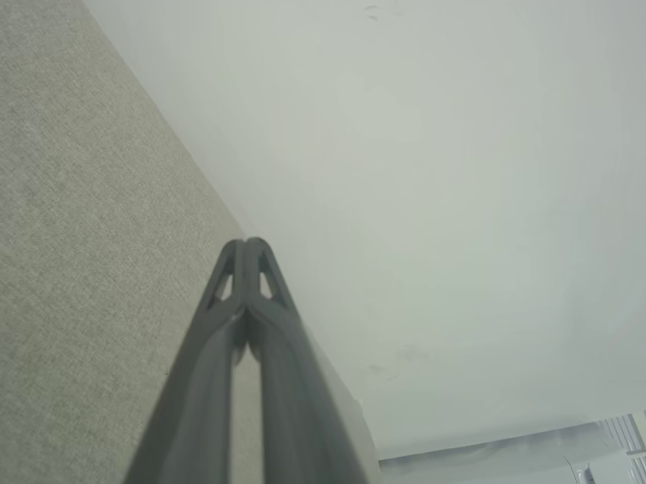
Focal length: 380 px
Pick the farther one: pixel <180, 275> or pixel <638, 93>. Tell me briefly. Given pixel <180, 275> and pixel <638, 93>, the farther one from the lens is pixel <638, 93>.
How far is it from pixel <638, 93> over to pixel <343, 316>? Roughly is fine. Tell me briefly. Pixel <638, 93> and pixel <343, 316> sit about 24 inches from each other.
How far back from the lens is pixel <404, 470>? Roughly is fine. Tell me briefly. The range from the camera to pixel <404, 470> is 51 inches.
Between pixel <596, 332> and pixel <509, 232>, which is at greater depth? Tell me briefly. Comparing pixel <596, 332> with pixel <509, 232>, the object at greater depth is pixel <596, 332>.
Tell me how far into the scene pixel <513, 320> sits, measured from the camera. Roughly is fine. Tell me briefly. The depth of pixel <513, 320> is 35 inches.
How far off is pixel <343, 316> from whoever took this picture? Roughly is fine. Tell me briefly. The camera sees pixel <343, 316> at a depth of 32 inches.
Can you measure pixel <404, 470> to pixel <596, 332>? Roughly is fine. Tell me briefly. Measured point to point, pixel <404, 470> and pixel <596, 332> are 29 inches apart.
